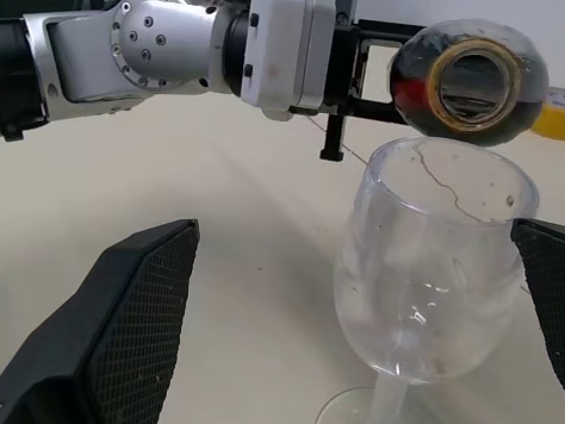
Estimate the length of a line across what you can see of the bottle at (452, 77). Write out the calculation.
Physical size ≈ 6.7 cm
Endpoints: (391, 65), (545, 95)
Size in the image = √((545 - 391)² + (95 - 65)²) = 157 px
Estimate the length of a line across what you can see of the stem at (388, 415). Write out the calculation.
Physical size ≈ 1.6 cm
Endpoints: (370, 410), (399, 418)
Size in the image = √((399 - 370)² + (418 - 410)²) = 30 px
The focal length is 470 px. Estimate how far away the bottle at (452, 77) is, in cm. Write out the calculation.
Depth = focal length × physical size / size in the image = 470 × 6.7 / 157 = 20.1 cm
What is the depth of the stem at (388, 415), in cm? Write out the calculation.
Depth = focal length × physical size / size in the image = 470 × 1.6 / 30 = 25.1 cm
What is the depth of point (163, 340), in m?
0.081
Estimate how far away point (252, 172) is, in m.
0.468
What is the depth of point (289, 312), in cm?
32.6
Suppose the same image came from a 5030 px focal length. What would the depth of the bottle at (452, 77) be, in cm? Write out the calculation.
Depth = focal length × physical size / size in the image = 5030 × 6.7 / 157 = 214.7 cm
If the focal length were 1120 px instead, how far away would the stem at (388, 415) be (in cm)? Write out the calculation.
Depth = focal length × physical size / size in the image = 1120 × 1.6 / 30 = 59.7 cm
